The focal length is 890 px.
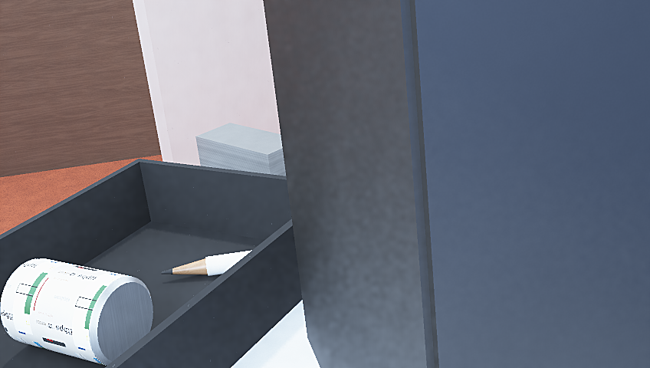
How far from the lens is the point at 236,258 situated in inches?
33.84

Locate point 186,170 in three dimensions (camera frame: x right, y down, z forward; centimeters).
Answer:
(-14.7, -1.4, 94.6)

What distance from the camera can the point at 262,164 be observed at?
1.058 meters

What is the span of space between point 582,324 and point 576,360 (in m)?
0.018

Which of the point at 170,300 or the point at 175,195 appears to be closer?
the point at 170,300

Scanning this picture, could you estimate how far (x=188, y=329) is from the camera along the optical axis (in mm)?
668

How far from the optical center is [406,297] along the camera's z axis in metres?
0.395

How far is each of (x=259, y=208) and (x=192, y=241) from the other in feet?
0.284

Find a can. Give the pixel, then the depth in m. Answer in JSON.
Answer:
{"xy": [76, 310], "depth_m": 0.708}

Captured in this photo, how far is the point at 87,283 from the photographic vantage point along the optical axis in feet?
2.364

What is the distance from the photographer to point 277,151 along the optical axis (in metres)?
1.055

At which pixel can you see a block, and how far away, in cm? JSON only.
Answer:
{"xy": [241, 149], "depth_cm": 107.6}

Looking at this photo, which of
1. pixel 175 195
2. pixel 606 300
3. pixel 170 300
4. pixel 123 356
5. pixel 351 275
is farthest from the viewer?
pixel 175 195

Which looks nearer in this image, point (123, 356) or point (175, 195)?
point (123, 356)

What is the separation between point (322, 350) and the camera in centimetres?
68.0

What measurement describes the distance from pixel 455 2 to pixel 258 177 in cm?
59.3

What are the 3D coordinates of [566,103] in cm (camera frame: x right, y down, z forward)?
(9.3, -3.1, 34.6)

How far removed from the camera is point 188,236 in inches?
37.66

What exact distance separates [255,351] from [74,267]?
16.8 centimetres
